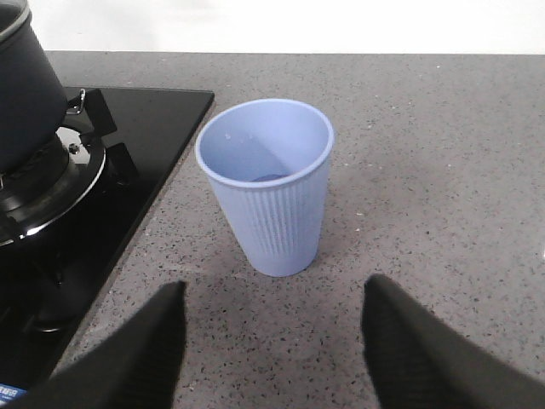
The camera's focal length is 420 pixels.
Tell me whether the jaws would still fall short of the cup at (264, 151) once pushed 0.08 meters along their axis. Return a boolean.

true

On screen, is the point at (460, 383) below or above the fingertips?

below

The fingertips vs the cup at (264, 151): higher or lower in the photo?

lower

